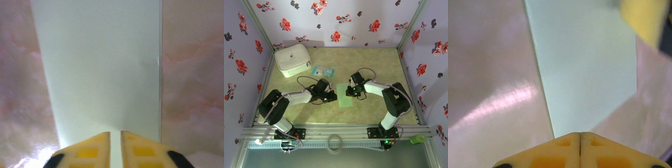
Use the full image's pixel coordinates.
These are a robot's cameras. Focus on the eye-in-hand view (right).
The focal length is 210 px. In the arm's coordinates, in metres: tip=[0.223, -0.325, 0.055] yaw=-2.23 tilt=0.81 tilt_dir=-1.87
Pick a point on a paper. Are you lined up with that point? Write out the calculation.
Paper: at (578, 30)
Where the gripper would land if it went straight down: (530, 100)
Offset right in the image: about 0.037 m
Offset up in the image: about 0.039 m
Image right, in the arm's axes = (cos(yaw), sin(yaw)) = (cos(-2.23), sin(-2.23)) = (-0.612, -0.790)
Image up, in the arm's axes = (-sin(yaw), cos(yaw)) = (0.790, -0.612)
Move = offset right * image right + offset up * image up = 0.037 * (-0.612, -0.790) + 0.039 * (0.790, -0.612) = (0.008, -0.053) m
Target = tip + move = (0.223, -0.325) + (0.008, -0.053) = (0.231, -0.378) m
Length of the move = sqrt(0.008^2 + (-0.053)^2) = 0.054 m
Lined up (within 0.02 m)? 0.054 >= 0.02, so no
